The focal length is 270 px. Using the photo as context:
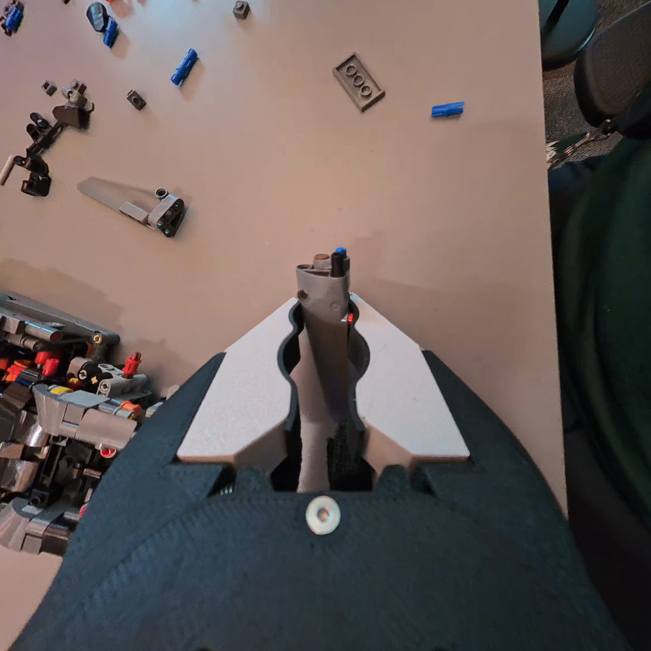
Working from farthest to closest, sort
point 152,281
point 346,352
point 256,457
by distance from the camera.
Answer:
1. point 152,281
2. point 346,352
3. point 256,457

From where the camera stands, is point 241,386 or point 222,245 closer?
point 241,386

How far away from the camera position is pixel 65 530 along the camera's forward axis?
0.419 feet

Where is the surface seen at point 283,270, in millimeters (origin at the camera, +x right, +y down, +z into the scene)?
(-25, -32, 162)

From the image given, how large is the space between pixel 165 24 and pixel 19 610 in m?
0.405

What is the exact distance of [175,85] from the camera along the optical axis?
0.598ft

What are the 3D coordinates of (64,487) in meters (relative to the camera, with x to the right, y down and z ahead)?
(-0.134, 0.083, 0.140)

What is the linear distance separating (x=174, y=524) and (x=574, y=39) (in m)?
1.343

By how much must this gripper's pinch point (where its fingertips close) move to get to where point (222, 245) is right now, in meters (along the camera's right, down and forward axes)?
(-0.064, -0.034, 0.018)

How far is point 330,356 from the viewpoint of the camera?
4.93 inches

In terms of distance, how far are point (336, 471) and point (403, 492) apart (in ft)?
0.328

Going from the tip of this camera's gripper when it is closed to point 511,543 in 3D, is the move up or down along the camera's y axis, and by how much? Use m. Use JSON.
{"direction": "down", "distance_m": 0.054}

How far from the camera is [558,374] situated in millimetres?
133

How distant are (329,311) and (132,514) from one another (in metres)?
0.084

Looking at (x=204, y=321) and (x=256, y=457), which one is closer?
(x=256, y=457)

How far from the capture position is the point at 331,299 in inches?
4.36

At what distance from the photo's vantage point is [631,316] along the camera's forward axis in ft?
0.377

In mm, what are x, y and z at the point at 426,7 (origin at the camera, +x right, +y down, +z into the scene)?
(57, -180, 154)

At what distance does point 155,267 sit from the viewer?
0.178 metres

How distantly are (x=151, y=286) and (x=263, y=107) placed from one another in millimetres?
133

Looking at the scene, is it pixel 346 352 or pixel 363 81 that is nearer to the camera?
pixel 346 352

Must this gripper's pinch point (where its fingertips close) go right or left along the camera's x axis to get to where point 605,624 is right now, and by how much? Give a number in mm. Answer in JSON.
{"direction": "right", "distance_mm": 42}

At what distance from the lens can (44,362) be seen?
0.156 m

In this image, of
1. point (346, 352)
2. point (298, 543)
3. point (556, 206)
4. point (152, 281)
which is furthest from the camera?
point (152, 281)

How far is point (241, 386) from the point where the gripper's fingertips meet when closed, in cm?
8.2

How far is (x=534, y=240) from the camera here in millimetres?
138

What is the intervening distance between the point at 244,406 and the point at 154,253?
0.154 meters
